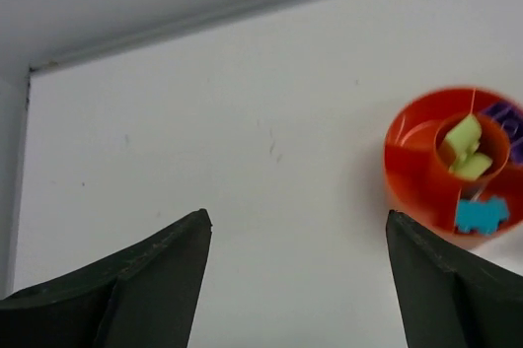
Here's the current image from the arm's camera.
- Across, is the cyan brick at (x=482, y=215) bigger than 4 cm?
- No.
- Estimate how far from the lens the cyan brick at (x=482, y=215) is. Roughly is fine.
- 31 cm.
